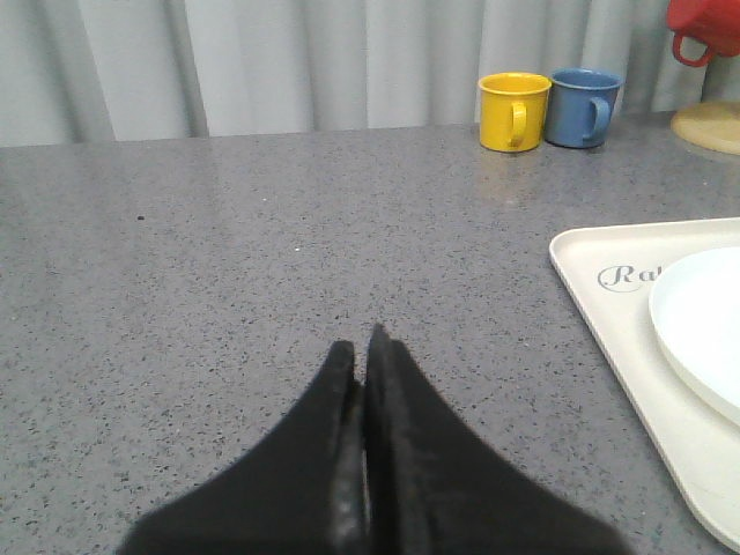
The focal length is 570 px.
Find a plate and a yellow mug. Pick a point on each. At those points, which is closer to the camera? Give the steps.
Plate: pixel (695, 295), depth ~ 37.9 cm
Yellow mug: pixel (512, 97), depth ~ 58.4 cm
Comparison: 37.9 < 58.4
Closer to the camera: plate
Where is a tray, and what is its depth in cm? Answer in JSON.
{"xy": [607, 266], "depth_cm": 42.4}
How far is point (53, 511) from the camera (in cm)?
27.5
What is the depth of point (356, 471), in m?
0.08
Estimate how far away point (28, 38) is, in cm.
63.9
